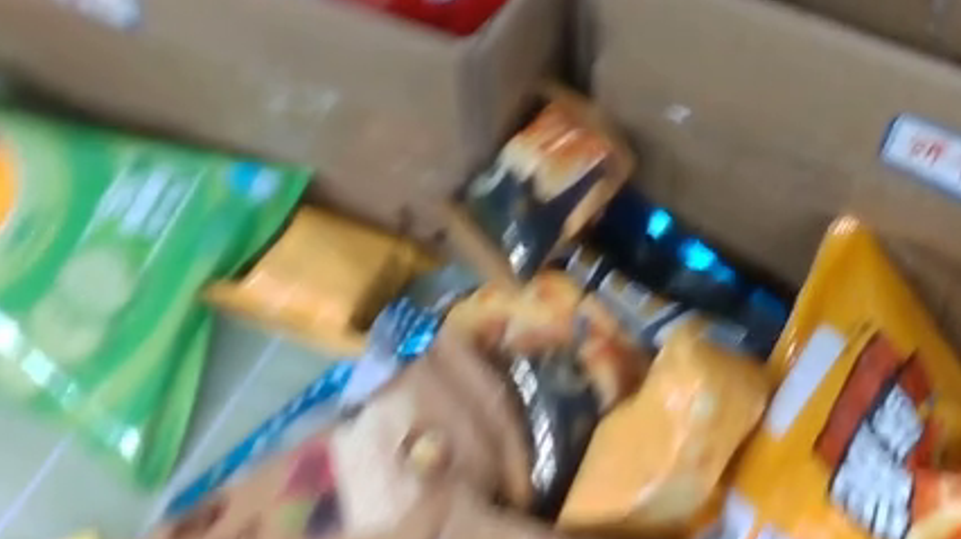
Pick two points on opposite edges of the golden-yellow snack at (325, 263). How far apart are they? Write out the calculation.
Actual size ≈ 5.4 cm
Opposite edges: (296, 336), (344, 217)
Size in pixels = √((344 - 296)² + (336 - 217)²) = 128 px
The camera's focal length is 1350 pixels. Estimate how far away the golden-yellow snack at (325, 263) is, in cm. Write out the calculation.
Distance = focal length · actual size / size in pixels = 1350 · 5.4 / 128 = 57.0 cm
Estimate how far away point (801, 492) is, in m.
0.445
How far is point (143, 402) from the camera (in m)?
0.517
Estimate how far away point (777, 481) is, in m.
0.452
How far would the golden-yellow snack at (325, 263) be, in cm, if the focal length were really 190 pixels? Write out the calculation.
Distance = focal length · actual size / size in pixels = 190 · 5.4 / 128 = 8.0 cm
